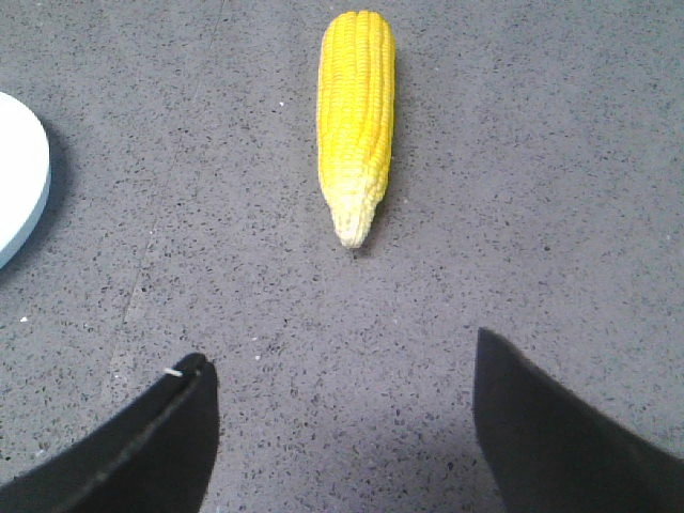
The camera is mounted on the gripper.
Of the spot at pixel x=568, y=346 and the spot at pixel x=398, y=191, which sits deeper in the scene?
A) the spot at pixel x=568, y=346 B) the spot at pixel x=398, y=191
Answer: B) the spot at pixel x=398, y=191
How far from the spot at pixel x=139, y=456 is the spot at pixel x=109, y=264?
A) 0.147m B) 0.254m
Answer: B) 0.254m
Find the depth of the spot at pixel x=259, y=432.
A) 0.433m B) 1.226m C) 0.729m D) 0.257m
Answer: D) 0.257m
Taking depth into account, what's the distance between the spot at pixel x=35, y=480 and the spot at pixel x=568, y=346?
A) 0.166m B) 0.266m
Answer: B) 0.266m
